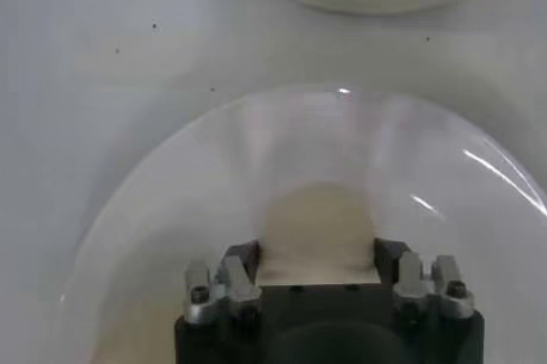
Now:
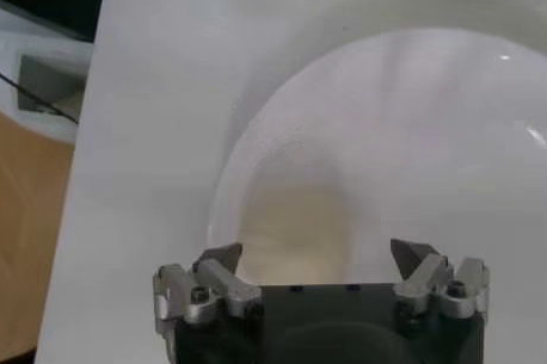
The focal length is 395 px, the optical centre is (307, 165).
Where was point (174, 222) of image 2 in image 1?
[22, 350]
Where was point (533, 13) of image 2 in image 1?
[418, 49]
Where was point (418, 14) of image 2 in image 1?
[292, 63]
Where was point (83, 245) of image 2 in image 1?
out of view
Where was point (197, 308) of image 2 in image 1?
on the gripper
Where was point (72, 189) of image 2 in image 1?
out of view
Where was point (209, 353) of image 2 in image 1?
on the gripper
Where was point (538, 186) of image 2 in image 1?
[448, 244]
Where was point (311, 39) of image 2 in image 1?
[171, 105]
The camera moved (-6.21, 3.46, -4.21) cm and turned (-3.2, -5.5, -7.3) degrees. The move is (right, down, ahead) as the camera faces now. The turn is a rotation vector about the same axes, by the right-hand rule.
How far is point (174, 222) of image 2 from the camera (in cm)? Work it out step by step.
In image 1: (22, 350)
Lens distortion: small
With the camera's turn undone = (22, 350) rotated by (3.2, 5.5, 7.3) degrees = (63, 281)
Shift in x = 63 − 174 = -111 px
Pixels from centre = 63 − 307 = -244 px
Depth = (focal length × move right − pixels from centre × move ahead) ÷ shift = (395 × (-6.21) − (-244) × (-4.21)) ÷ (-111) = (-2452.95 − 1027.24) ÷ (-111) = -3480.19 ÷ (-111) = 31.4 cm
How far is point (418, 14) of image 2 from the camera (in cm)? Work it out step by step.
In image 1: (292, 63)
Lens distortion: small
With the camera's turn undone = (292, 63) rotated by (3.2, 5.5, 7.3) degrees = (345, 40)
Shift in x = 345 − 418 = -73 px
Pixels from centre = 345 − 307 = 38 px
Depth = (focal length × move right − pixels from centre × move ahead) ÷ shift = (395 × (-6.21) − 38 × (-4.21)) ÷ (-73) = (-2452.95 − (-159.98)) ÷ (-73) = -2292.97 ÷ (-73) = 31.4 cm
